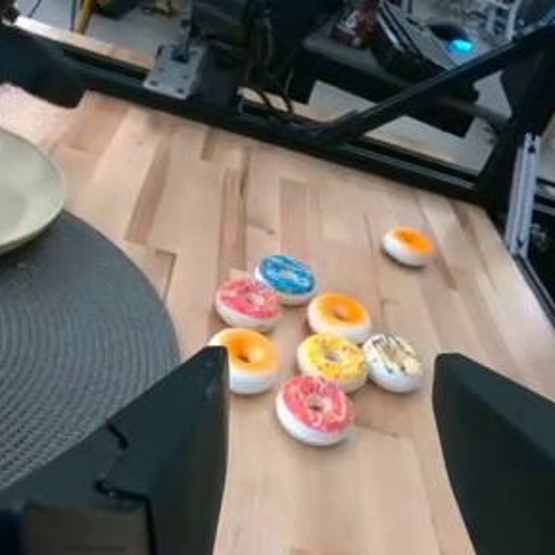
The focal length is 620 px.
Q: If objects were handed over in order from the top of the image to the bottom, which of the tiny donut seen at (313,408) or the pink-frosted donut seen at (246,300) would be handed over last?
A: The tiny donut.
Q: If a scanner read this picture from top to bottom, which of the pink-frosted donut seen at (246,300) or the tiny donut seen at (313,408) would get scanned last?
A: The tiny donut.
